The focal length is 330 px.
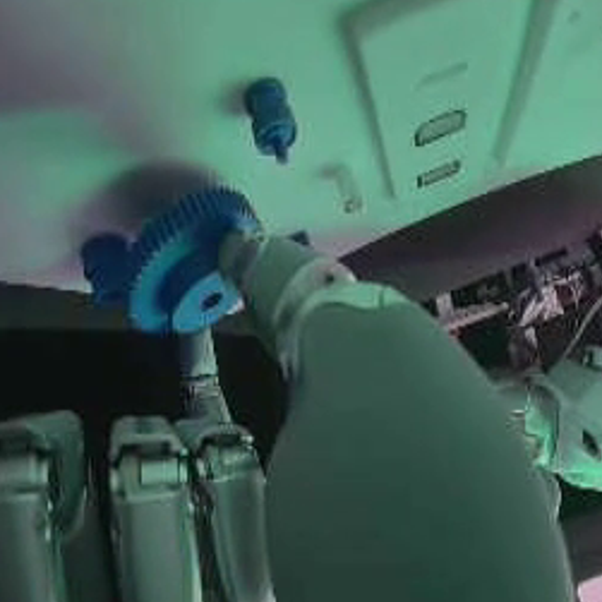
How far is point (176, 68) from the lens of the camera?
0.08 m

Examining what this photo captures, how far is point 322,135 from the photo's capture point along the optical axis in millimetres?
125

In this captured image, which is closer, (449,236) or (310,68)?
(310,68)

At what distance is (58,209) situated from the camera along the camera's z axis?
3.86 inches

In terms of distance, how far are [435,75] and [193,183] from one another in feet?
0.31

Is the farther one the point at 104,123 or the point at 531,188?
the point at 531,188

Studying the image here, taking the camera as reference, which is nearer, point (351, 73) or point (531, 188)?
point (351, 73)

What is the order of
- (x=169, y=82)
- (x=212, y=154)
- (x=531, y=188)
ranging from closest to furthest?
(x=169, y=82), (x=212, y=154), (x=531, y=188)

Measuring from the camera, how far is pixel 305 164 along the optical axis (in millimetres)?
139

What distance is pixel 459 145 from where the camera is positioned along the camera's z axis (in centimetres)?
14.1

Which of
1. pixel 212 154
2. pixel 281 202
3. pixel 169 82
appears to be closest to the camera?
pixel 169 82

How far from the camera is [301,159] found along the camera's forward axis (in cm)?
13.4

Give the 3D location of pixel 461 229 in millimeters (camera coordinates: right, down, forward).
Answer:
(145, -57, 275)

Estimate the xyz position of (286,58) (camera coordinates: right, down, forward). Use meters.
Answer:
(-0.004, -0.059, 0.089)

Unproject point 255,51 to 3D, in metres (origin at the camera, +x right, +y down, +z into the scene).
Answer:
(-0.012, -0.058, 0.084)

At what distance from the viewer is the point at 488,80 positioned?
105 millimetres

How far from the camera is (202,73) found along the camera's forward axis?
0.08 m

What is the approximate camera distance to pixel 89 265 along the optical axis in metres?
0.12

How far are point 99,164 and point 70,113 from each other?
2.2 centimetres

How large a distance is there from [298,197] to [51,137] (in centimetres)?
11.1

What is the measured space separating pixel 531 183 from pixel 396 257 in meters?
0.13

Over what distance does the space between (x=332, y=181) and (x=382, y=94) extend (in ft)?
0.18

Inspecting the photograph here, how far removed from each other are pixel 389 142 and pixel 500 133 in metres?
0.07
